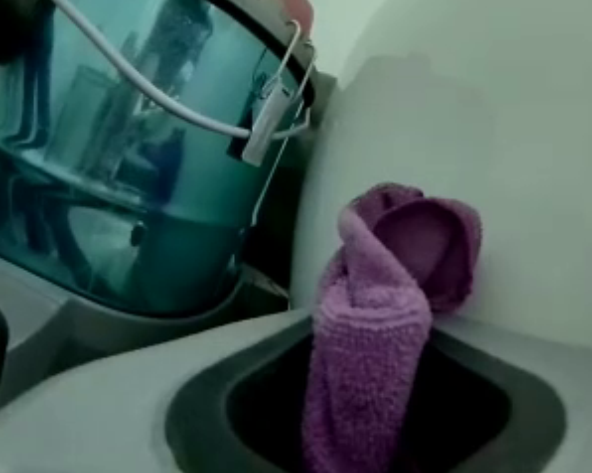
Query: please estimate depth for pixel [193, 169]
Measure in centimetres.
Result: Pixel [193, 169] sits about 21.0 centimeters away.
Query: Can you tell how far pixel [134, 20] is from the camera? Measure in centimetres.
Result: Looks like 15.5 centimeters.
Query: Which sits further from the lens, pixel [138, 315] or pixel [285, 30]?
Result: It would be pixel [138, 315].
